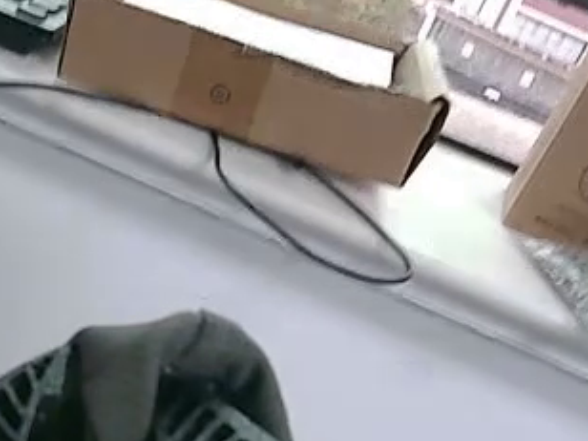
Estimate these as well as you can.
Tell me the distance from the camera to the cardboard box at pixel x=249, y=75. approximately 0.590 m
What is the distance between the camera and pixel x=306, y=371? approximately 0.547 m
Could you check which is nearer to the camera, pixel x=474, y=361 or pixel x=506, y=149? pixel x=474, y=361
If I'm looking through this camera, how far away is pixel x=525, y=344? approximately 0.580 m
Let me know the depth of pixel x=81, y=273. approximately 0.533 m
How far is pixel x=193, y=60 from where the picture was taken? approximately 0.586 m
Along the viewing direction, how far away is pixel x=149, y=266? approximately 0.539 m
what is distance between pixel x=306, y=371 and the cardboard box at pixel x=249, y=75 approximately 0.201 m
